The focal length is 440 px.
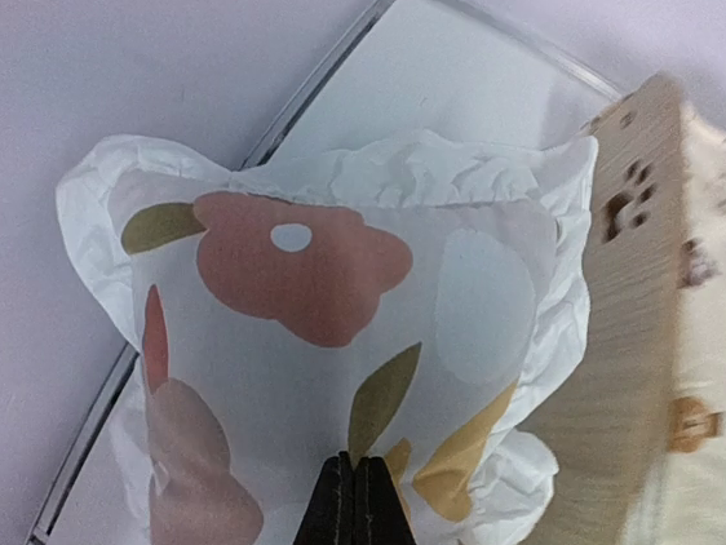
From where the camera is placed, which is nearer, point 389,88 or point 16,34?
point 16,34

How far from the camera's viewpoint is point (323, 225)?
0.176 m

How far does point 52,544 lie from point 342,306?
1.049 ft

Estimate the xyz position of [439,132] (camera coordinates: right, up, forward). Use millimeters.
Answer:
(66, 119, 358)

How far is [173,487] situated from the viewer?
11.7cm

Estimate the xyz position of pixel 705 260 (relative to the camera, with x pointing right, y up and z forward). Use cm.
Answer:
(17.9, 0.4, 18.2)

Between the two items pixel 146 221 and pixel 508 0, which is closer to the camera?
pixel 146 221

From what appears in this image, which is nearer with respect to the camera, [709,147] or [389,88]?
[709,147]

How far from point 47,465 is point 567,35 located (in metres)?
0.639

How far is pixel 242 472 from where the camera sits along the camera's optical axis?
0.114 m

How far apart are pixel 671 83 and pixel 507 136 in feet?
0.534

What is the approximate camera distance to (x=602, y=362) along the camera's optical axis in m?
0.205

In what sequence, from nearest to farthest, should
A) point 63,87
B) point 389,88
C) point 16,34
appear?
point 16,34, point 63,87, point 389,88

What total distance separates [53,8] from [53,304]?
0.155 m

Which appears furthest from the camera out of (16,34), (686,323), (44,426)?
(44,426)

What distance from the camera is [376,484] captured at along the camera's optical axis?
0.263 feet

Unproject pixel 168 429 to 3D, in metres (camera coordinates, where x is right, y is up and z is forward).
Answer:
(-0.061, -0.050, 0.123)

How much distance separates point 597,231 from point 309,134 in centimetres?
23.2

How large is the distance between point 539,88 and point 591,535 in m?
0.390

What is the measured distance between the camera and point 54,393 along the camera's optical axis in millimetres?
231

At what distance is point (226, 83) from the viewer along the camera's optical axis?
10.36 inches

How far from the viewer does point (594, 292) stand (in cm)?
24.0

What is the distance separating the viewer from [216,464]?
116mm
